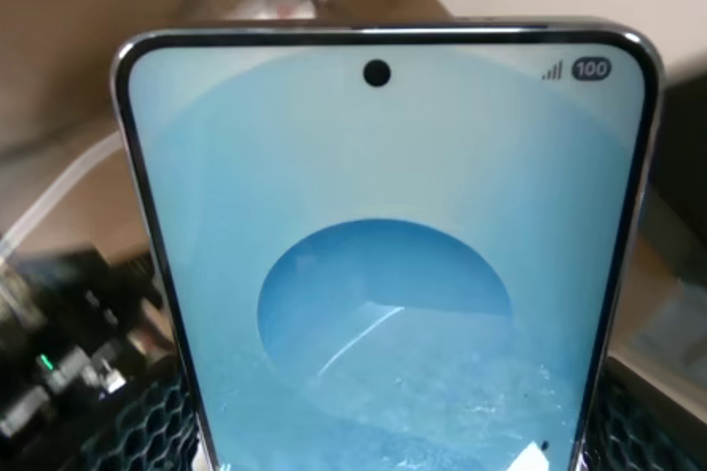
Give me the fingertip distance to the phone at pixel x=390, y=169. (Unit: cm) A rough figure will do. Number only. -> 5
